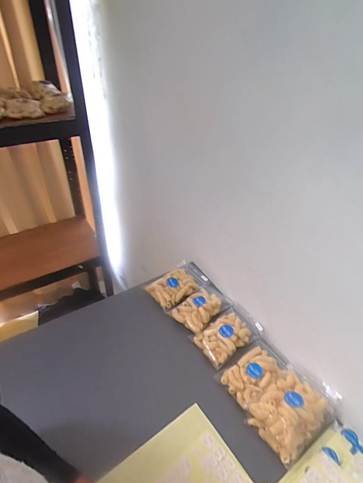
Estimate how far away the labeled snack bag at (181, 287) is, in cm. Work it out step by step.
Endpoints: (155, 301), (201, 270)
Actual size ≈ 13.4 cm
Size in the image = sqrt((201 - 155)^2 + (301 - 270)^2) = 55 px
Focal length ≈ 290 px
Depth = focal length * actual size / size in the image = 290 * 13.4 / 55 = 70.7 cm
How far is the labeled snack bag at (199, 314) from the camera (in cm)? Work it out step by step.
Endpoints: (214, 293), (183, 325)
Actual size ≈ 10.1 cm
Size in the image = sqrt((214 - 183)^2 + (325 - 293)^2) = 45 px
Depth = focal length * actual size / size in the image = 290 * 10.1 / 45 = 65.1 cm
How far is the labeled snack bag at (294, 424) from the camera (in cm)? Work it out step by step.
Endpoints: (314, 388), (264, 441)
Actual size ≈ 12.5 cm
Size in the image = sqrt((314 - 264)^2 + (441 - 388)^2) = 73 px
Depth = focal length * actual size / size in the image = 290 * 12.5 / 73 = 49.7 cm
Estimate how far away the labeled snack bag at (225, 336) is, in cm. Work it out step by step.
Endpoints: (203, 354), (247, 319)
Actual size ≈ 11.8 cm
Size in the image = sqrt((247 - 203)^2 + (354 - 319)^2) = 56 px
Depth = focal length * actual size / size in the image = 290 * 11.8 / 56 = 61.1 cm
